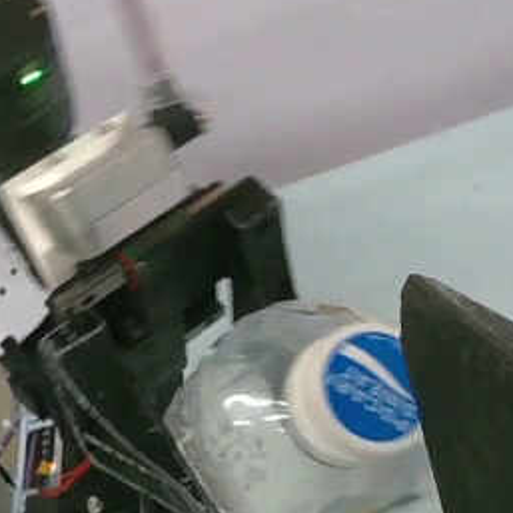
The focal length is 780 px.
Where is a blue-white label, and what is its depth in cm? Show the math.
Pixel: (366, 376)
Edges: (353, 336), (381, 442)
Apparent size = √((381 − 353)² + (442 − 336)²) = 110 px
True size ≈ 2.6 cm
Distance from the camera = focal length × true size ÷ apparent size = 780 × 2.6 ÷ 110 = 18.4 cm
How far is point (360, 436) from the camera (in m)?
0.189
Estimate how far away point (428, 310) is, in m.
0.133
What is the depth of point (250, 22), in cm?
83.4
